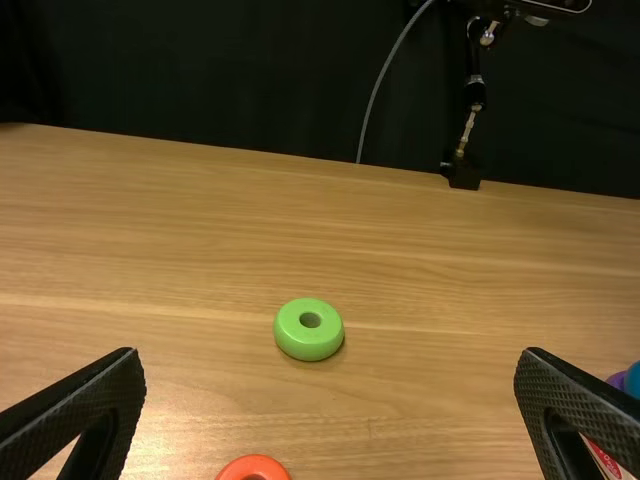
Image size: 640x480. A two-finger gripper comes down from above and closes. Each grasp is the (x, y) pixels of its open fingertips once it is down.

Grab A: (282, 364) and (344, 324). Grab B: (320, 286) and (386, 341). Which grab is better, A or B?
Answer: A

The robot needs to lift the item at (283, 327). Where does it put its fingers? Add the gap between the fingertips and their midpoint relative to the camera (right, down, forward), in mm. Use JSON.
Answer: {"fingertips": [[259, 326], [355, 344]], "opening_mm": 74, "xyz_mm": [-12, 74, 296]}

